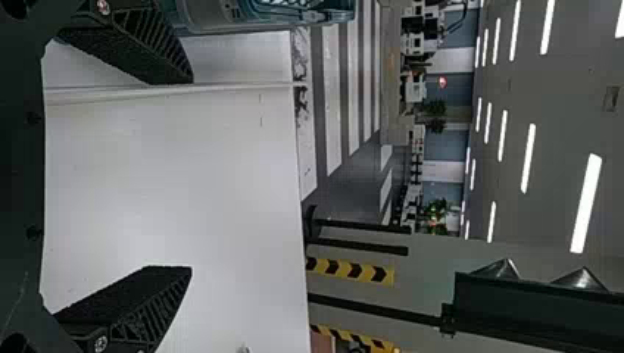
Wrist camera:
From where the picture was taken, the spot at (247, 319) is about 0.52 m away.
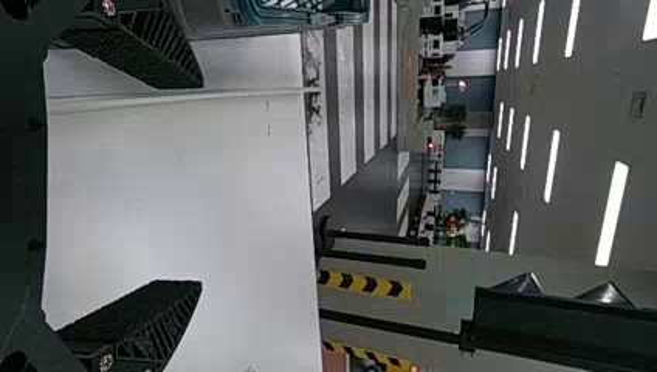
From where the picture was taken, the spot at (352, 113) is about 3.59 m away.
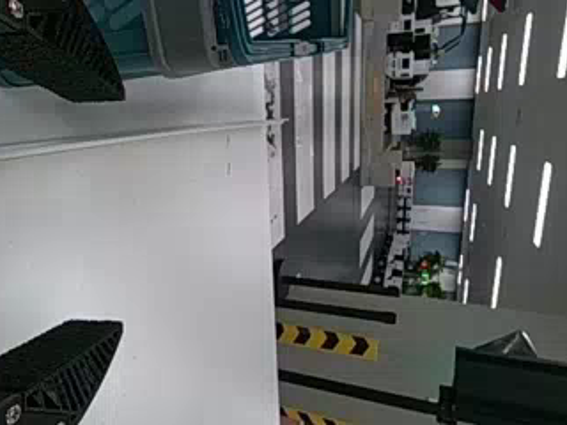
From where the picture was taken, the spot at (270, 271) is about 0.69 m away.
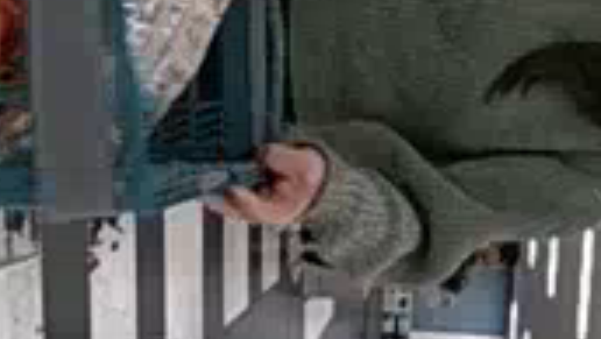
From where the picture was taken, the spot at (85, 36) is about 0.45 m away.
